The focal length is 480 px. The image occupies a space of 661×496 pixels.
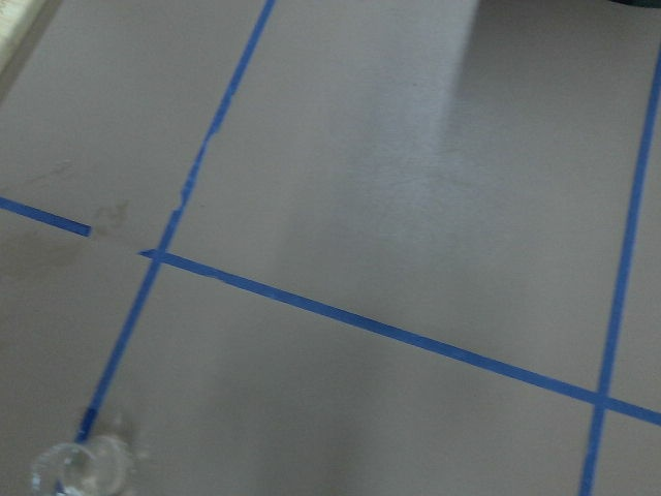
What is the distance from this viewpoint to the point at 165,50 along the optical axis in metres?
0.50

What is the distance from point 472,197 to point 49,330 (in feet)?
1.32

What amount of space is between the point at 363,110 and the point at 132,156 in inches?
9.08

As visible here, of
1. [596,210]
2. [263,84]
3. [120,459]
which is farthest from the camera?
[263,84]

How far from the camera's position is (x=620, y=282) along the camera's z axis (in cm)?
42.2

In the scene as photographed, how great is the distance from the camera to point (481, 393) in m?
0.40

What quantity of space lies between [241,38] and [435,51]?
202 mm

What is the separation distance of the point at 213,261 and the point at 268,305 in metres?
0.07

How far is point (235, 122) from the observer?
18.66 inches

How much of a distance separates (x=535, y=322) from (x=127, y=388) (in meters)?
0.36

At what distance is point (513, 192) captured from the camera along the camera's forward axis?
44.7cm

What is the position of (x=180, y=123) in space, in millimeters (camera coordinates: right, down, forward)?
(-151, -122, 475)

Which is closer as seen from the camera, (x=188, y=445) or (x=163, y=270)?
(x=188, y=445)

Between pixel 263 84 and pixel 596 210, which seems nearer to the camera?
pixel 596 210

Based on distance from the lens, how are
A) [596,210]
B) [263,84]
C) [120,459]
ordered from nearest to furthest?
[120,459], [596,210], [263,84]

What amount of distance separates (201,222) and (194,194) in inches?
1.16

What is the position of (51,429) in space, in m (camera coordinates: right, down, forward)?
(-0.238, 0.155, 0.403)

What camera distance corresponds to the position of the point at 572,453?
1.272 feet

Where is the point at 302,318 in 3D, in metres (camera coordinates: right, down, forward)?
(-0.026, 0.064, 0.422)

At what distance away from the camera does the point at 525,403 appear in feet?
1.31

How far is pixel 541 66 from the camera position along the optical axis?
481 mm

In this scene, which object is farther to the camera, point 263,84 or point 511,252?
point 263,84

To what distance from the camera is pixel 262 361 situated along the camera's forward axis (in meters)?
0.41
